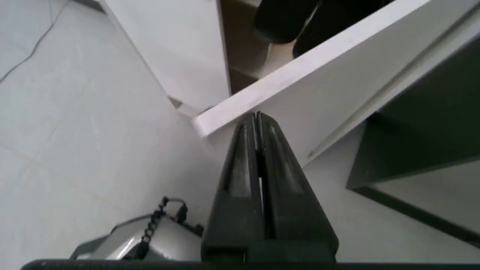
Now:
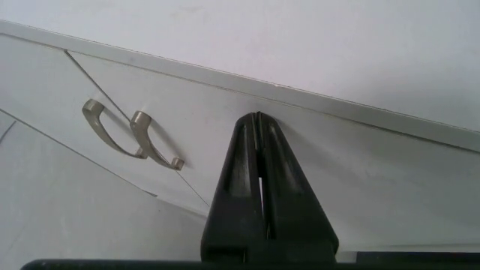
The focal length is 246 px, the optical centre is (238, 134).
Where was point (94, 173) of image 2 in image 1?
[121, 84]
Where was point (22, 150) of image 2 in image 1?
[54, 58]
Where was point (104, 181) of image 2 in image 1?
[130, 91]
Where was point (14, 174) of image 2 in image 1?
[49, 78]
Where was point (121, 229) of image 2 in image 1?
[143, 132]
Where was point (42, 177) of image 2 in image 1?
[74, 83]
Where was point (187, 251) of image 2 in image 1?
[200, 156]
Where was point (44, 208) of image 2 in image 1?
[76, 109]
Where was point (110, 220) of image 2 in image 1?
[134, 125]
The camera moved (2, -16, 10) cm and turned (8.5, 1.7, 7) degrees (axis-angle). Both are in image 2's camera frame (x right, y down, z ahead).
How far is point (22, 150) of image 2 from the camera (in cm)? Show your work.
Same point in image 1: (54, 58)
Lens distortion: small
With the camera's turn undone = (54, 58) rotated by (-8.5, -1.7, -7) degrees = (42, 118)
Disparity in y = 118 - 150 = -32 px
Pixels from centre = 118 - 134 = -16 px
Depth = (focal length * move down - pixels from centre * move ahead) / disparity = (246 * (-16) - (-16) * 10) / (-32) = (-3936 - (-160)) / (-32) = -3776 / (-32) = 118.0 cm
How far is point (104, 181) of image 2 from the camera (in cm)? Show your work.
Same point in image 1: (130, 91)
Lens distortion: small
With the camera's turn undone = (130, 91) rotated by (-8.5, -1.7, -7) degrees = (120, 141)
Disparity in y = 141 - 181 = -40 px
Pixels from centre = 141 - 134 = 7 px
Depth = (focal length * move down - pixels from centre * move ahead) / disparity = (246 * (-16) - 7 * 10) / (-40) = (-3936 - 70) / (-40) = -4006 / (-40) = 100.2 cm
